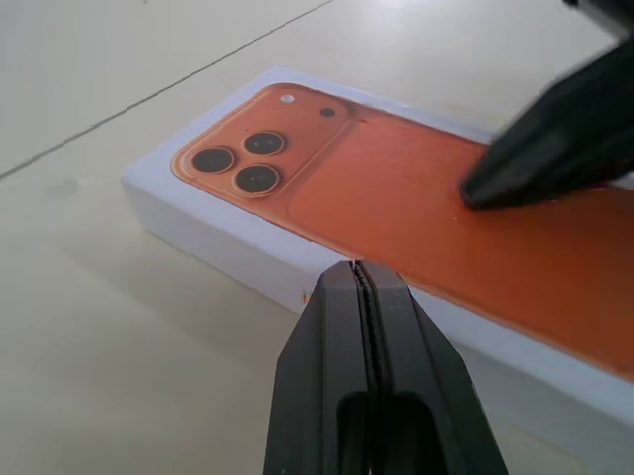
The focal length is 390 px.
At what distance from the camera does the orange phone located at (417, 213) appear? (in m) It's roughly 0.125m from the lens.
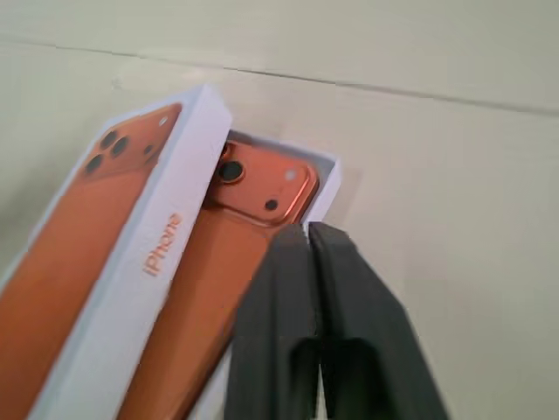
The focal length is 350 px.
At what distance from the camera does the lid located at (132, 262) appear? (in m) It's roughly 0.126m from the lens.
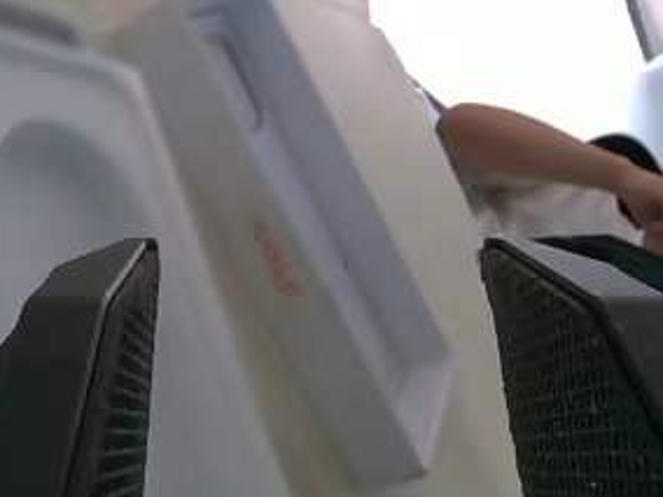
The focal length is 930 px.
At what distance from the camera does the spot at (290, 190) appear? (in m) It's roughly 0.405m from the lens.
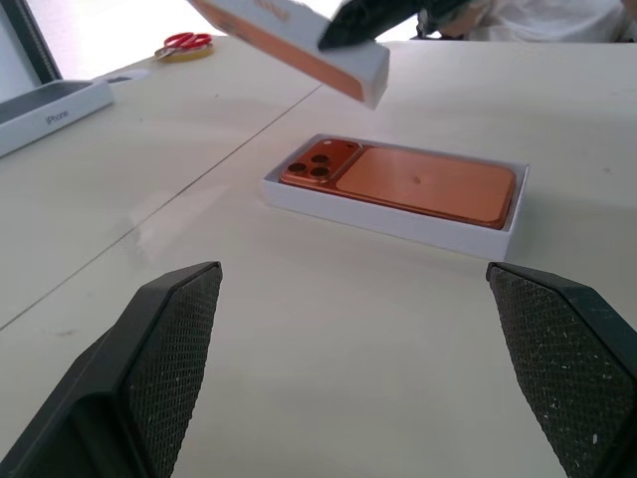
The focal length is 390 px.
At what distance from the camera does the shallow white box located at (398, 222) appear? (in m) It's roughly 0.252m from the lens.
